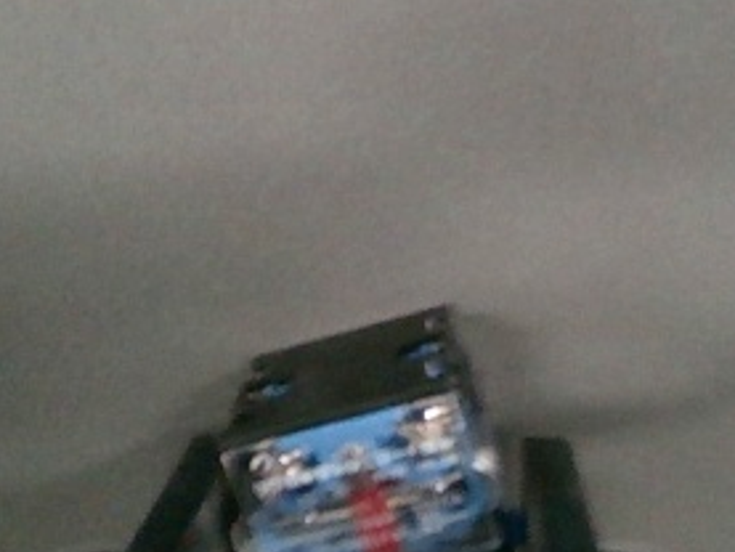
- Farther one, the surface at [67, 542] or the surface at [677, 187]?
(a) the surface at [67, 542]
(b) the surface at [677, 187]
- (a)
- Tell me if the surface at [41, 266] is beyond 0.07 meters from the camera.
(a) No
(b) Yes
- (b)
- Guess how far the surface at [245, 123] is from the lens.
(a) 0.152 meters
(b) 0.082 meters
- (a)
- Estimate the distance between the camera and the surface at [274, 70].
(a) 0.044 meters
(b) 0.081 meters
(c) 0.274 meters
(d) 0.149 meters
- (d)
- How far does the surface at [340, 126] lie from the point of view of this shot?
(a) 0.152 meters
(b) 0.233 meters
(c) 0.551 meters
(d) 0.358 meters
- (a)
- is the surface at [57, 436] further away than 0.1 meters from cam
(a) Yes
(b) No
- (a)
